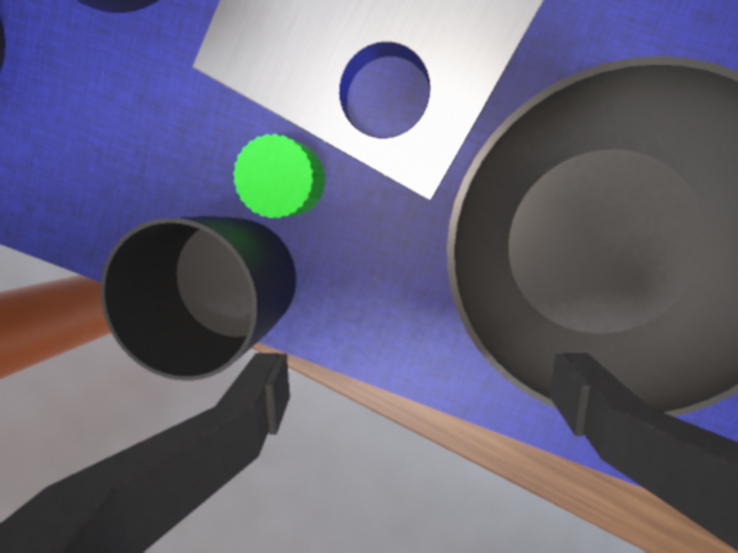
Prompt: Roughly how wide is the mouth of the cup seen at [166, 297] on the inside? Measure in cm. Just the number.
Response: 5.3

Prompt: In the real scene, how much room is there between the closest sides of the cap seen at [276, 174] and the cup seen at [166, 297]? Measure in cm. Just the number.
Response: 0.6

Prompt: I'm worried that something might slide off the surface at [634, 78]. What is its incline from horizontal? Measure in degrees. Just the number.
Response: 61

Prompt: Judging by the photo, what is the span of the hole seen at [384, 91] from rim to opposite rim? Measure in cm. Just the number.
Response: 3.4

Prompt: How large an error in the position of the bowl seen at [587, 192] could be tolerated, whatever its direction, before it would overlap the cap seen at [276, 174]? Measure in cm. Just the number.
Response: 5.3

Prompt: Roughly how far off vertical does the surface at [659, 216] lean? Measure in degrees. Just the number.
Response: 90

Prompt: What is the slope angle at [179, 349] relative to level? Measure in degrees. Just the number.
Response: 89

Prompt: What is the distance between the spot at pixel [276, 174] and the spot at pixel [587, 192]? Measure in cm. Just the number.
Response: 11.7

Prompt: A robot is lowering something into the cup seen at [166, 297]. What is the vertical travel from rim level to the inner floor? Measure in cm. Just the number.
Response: 4.2

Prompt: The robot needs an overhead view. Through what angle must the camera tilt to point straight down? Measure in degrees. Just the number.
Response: 12

